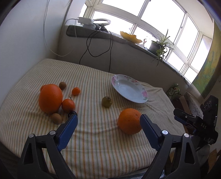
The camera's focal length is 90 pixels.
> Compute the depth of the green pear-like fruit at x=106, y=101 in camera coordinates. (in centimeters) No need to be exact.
~25 centimeters
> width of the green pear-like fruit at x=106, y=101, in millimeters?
~33 millimeters
